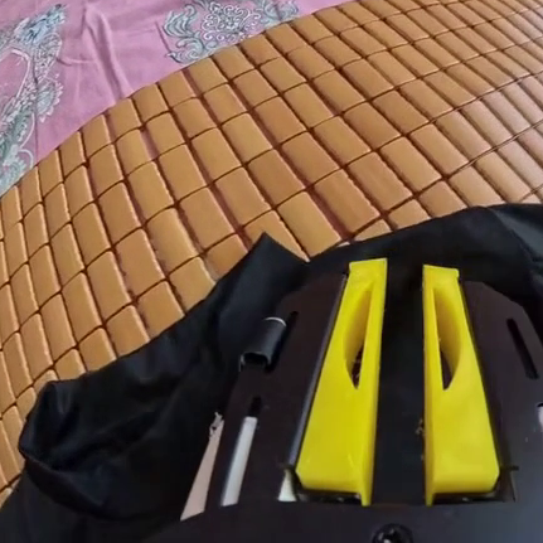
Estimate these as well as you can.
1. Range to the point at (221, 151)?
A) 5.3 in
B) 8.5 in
B
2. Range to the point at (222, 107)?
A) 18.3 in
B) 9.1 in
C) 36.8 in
B
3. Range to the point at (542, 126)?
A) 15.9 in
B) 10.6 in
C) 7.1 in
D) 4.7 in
C
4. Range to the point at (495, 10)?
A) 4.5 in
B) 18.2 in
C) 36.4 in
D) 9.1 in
D
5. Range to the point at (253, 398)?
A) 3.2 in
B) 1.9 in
A
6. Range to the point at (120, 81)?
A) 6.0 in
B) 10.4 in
B
